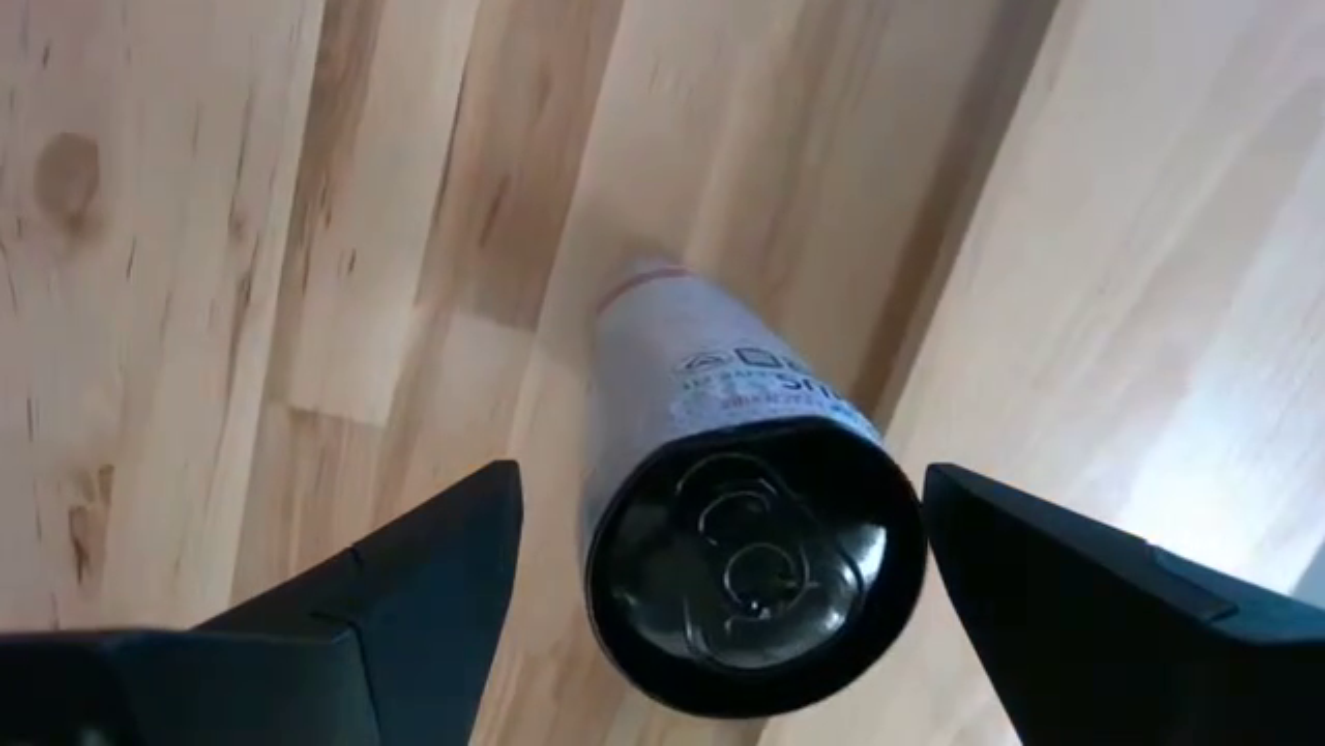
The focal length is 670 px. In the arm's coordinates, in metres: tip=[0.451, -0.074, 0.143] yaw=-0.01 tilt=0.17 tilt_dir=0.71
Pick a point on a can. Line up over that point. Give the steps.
Can: pixel (752, 535)
Going straight down, the gripper lands at: (740, 488)
Offset right in the picture ≈ 0.000 m
Offset up in the picture ≈ -0.004 m
Picture right, in the arm's axes = (cos(yaw), sin(yaw)) = (cos(-0.01), sin(-0.01)) = (1.000, -0.010)
Picture up, in the arm's axes = (-sin(yaw), cos(yaw)) = (0.010, 1.000)
Move = offset right · picture right + offset up · picture up = 0.000 · (1.000, -0.010) + (-0.004) · (0.010, 1.000) = (0.000, -0.004) m
Goal = tip + move = (0.451, -0.074) + (0.000, -0.004) = (0.451, -0.078) m
Length of the move = √(0.000² + (-0.004)²) = 0.004 m
Lined up before the move (within 0.02 m)? 0.004 < 0.02, so yes
